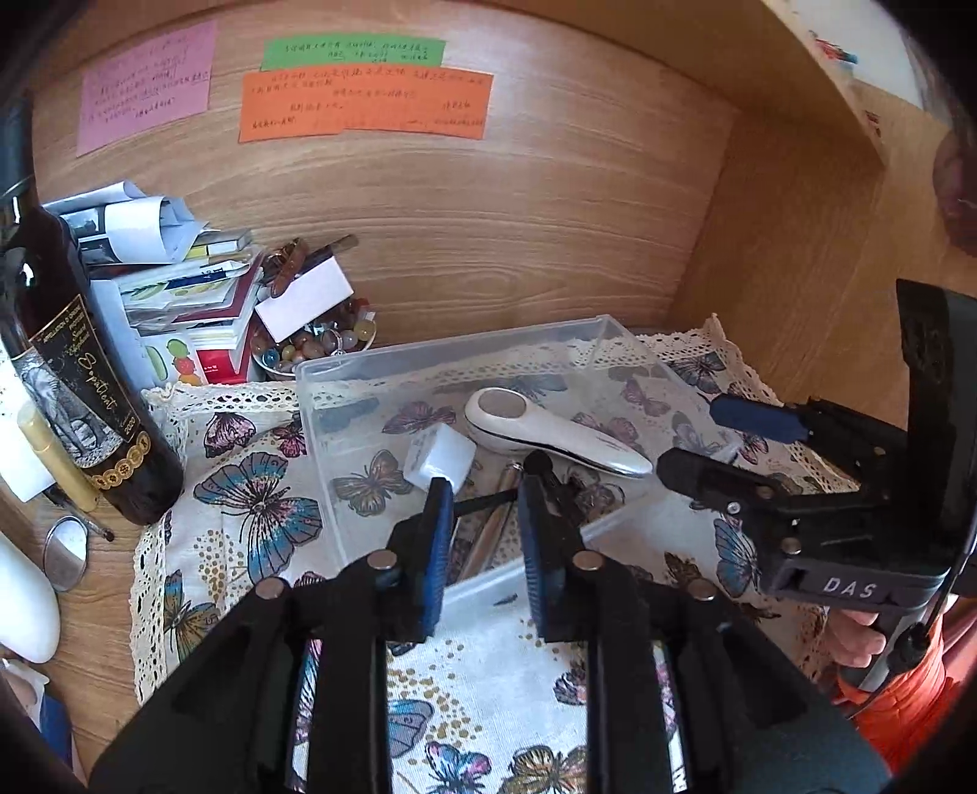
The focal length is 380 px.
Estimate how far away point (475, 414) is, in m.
0.257
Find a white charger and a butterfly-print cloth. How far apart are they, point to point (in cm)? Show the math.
White charger: pixel (439, 451), depth ≈ 21.5 cm
Butterfly-print cloth: pixel (486, 704), depth ≈ 14.4 cm
Difference in the image plane ≈ 12.9 cm
Depth difference = 21.5 - 14.4 = 7.1 cm
Straight-line distance = √(difference in the image plane² + depth difference²) = √(12.9² + 7.1²) = 14.7 cm
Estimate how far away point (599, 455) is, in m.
0.257
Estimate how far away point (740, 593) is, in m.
0.202
